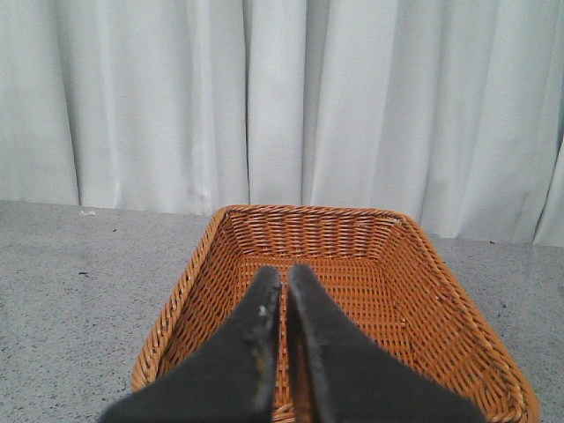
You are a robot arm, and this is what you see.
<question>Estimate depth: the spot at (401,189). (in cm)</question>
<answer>Approximately 65.3 cm</answer>
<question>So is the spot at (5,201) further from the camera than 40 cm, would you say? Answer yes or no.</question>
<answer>Yes</answer>
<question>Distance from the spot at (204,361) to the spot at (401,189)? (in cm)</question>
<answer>Approximately 61.9 cm</answer>
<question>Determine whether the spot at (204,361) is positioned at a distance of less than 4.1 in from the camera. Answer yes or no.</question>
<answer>Yes</answer>
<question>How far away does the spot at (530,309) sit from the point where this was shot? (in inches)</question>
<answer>Approximately 18.8 in</answer>
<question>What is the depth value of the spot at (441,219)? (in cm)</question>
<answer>Approximately 67.1 cm</answer>
